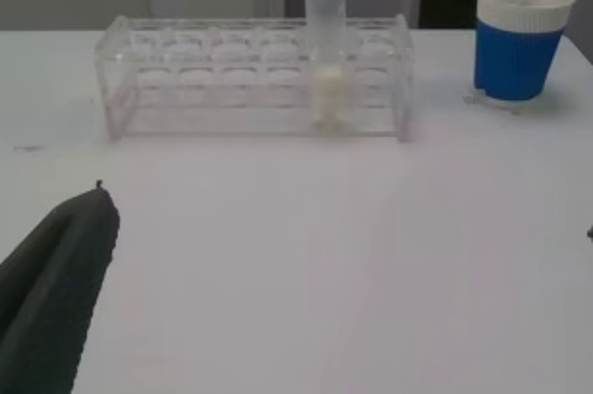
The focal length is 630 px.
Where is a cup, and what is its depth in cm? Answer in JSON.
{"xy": [524, 2], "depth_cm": 50.1}
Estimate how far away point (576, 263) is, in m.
0.378
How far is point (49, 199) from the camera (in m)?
0.438
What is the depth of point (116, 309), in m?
0.352
